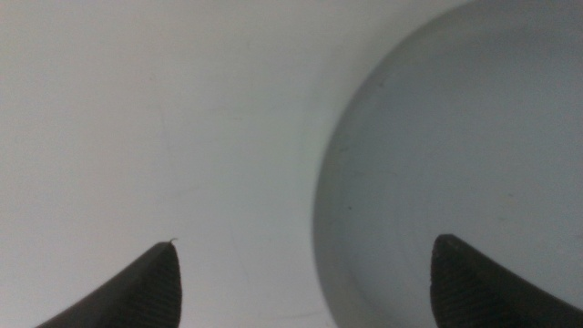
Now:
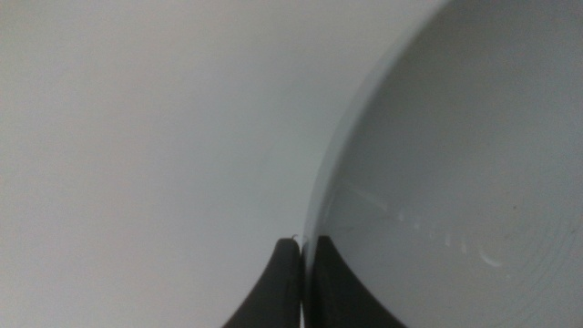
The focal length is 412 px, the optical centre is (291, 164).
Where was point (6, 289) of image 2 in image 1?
out of view
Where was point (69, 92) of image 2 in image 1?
out of view
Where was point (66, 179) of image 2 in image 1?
out of view
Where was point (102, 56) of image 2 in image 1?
out of view
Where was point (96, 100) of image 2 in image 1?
out of view
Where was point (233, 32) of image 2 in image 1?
out of view
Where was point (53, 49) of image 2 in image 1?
out of view
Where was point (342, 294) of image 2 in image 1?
on the gripper
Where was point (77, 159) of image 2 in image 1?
out of view
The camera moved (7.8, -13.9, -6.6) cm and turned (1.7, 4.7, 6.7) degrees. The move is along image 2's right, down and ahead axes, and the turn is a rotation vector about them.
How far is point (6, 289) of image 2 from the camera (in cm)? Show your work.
Same point in image 1: out of view, so can't triangulate
Depth: about 22.5 cm
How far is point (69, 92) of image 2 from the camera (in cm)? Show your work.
Same point in image 1: out of view, so can't triangulate
Depth: about 22.4 cm
